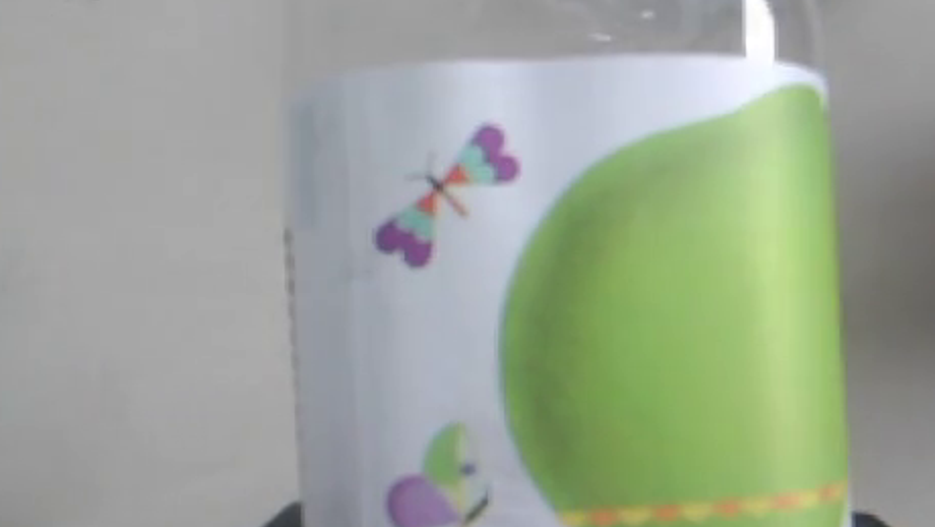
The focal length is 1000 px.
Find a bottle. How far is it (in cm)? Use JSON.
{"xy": [562, 224], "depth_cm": 9.3}
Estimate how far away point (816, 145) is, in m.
0.103
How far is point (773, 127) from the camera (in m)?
0.098
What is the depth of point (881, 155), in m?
0.298
